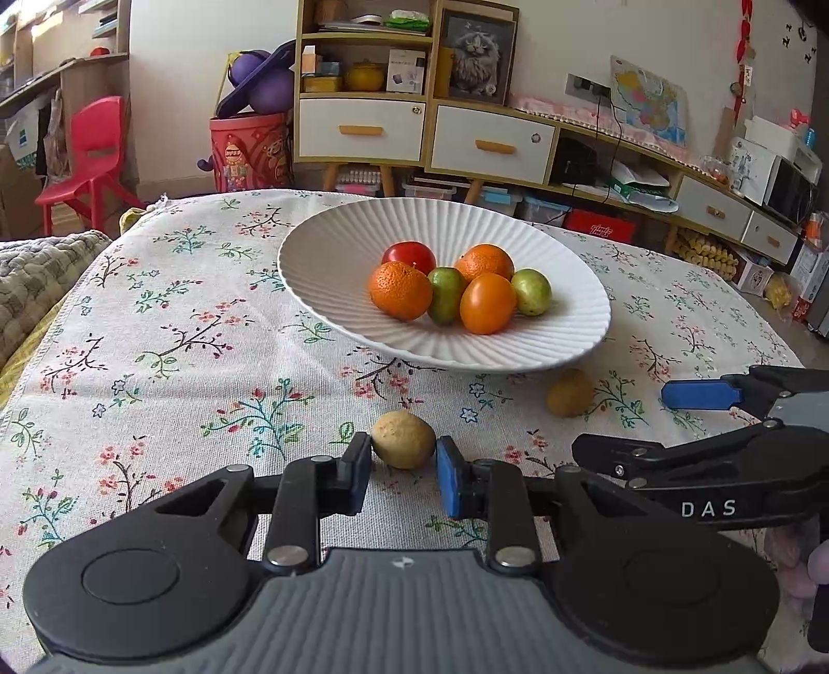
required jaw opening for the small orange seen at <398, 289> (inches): 1.4
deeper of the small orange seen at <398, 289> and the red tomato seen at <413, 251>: red tomato
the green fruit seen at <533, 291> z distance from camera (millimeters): 220
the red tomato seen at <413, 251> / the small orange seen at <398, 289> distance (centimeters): 5.2
